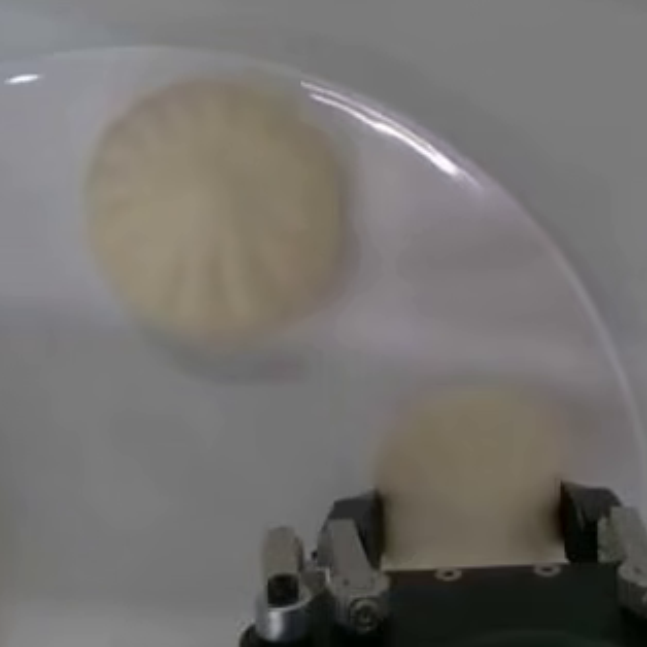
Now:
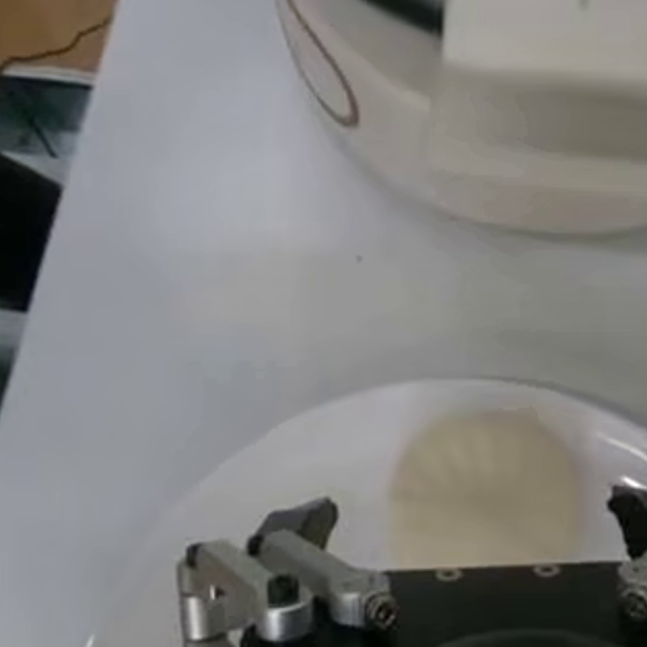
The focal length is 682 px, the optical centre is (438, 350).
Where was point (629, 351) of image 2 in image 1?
[432, 68]
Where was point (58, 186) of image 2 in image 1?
out of view
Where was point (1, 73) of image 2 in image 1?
out of view
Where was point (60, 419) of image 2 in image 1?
out of view
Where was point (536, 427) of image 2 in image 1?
[309, 127]
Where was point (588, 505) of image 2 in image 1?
[372, 229]
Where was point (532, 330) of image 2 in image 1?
[314, 30]
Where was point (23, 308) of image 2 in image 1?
out of view
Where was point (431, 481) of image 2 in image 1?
[169, 187]
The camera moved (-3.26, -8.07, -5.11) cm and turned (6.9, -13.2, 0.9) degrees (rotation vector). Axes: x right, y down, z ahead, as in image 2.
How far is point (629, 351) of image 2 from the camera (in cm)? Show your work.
Same point in image 1: (432, 68)
Lens distortion: small
Corrected for the turn = (432, 68) rotated by (-6.9, 13.2, -0.9) degrees = (585, 154)
Disparity in y = 154 - 351 = -197 px
Pixels from centre = 154 - 350 = -196 px
Depth = (focal length * move down - pixels from centre * move ahead) / disparity = (682 * (-8.07) - (-196) * (-5.11)) / (-197) = (-5503.74 - 1001.56) / (-197) = -6505.3 / (-197) = 33.0 cm
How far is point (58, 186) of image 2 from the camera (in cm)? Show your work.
Same point in image 1: out of view, so can't triangulate
Depth by eye ~ 85.6 cm
